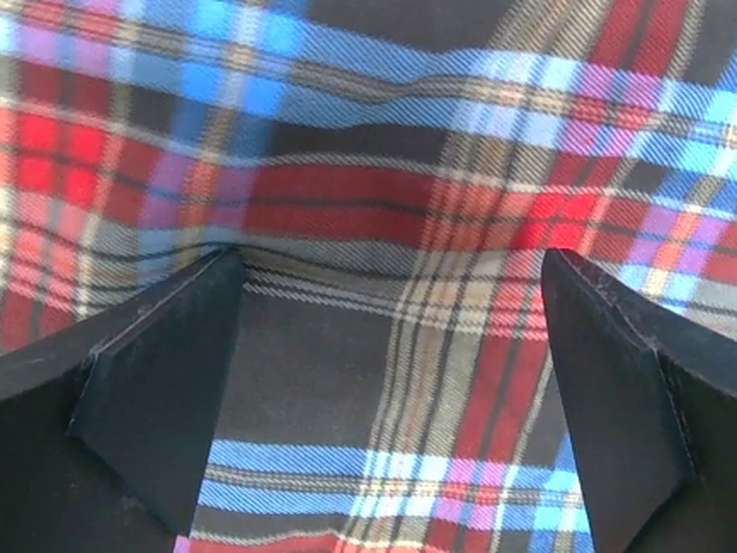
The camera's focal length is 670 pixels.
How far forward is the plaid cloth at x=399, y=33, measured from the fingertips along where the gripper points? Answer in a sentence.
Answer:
The along-axis distance from the fingertips to the plaid cloth works out to 29 mm.
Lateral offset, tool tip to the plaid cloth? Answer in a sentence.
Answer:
The left/right gap between the gripper fingers and the plaid cloth measures 2 mm to the right.
